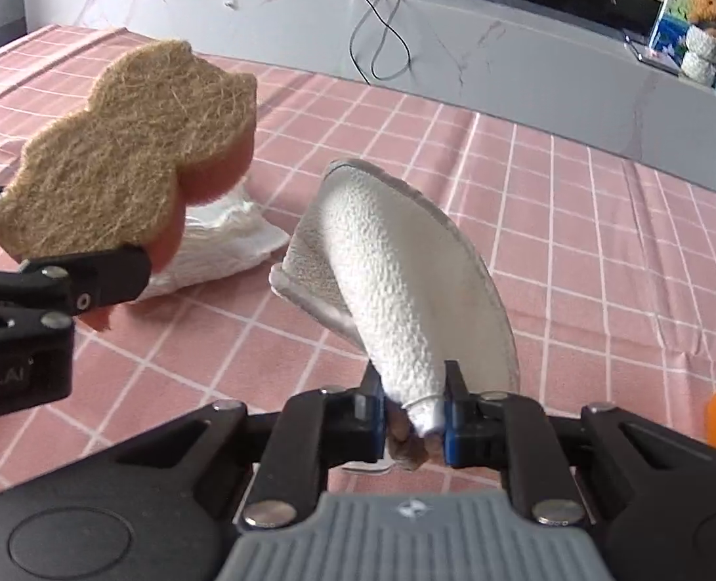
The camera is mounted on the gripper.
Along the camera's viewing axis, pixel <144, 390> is 21.1 centimeters out.
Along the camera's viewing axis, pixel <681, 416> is 21.4 centimeters out.
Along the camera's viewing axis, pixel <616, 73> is 111.4 centimeters out.
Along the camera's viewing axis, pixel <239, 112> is 16.3 centimeters out.
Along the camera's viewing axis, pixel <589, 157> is 40.5 centimeters out.
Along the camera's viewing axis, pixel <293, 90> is 44.1 centimeters out.
